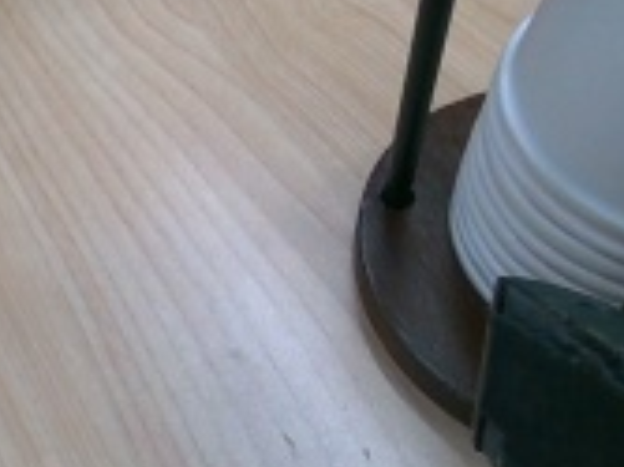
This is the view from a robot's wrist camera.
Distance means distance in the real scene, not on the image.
Give me the direct distance from pixel (375,9) to pixel (233,136).
around 2.8 inches
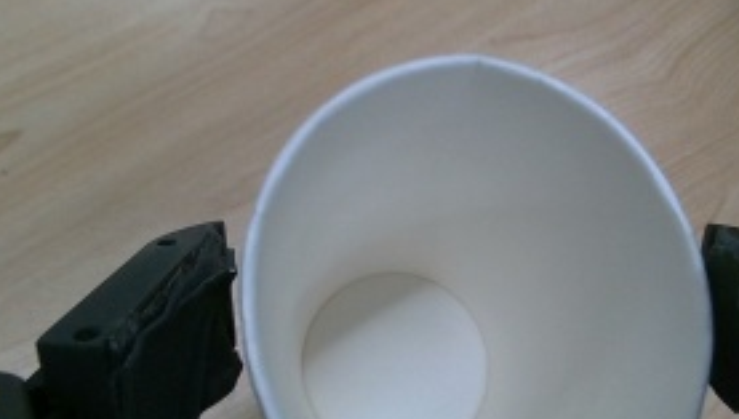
Give me the direct distance from the white cup near (478,326) to pixel (134,204).
around 4.2 inches
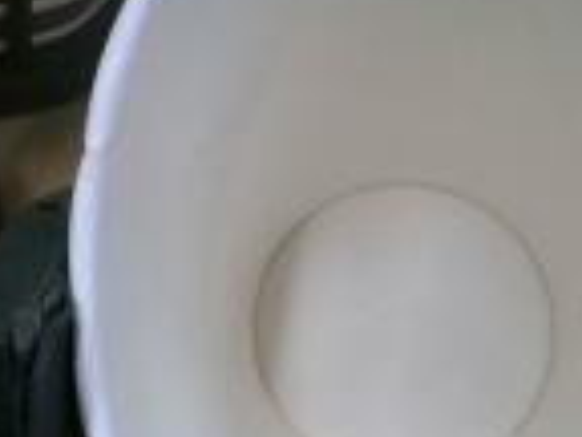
Give me the direct distance from pixel (107,147) to the cup near (422,333).
around 2.9 inches
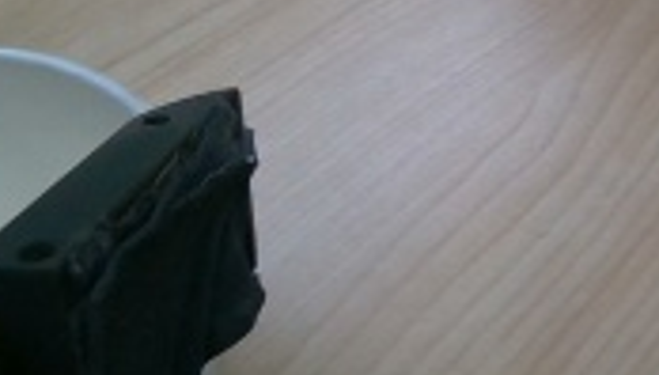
Give me the direct distance from pixel (558,179) to pixel (361,51).
around 2.7 inches
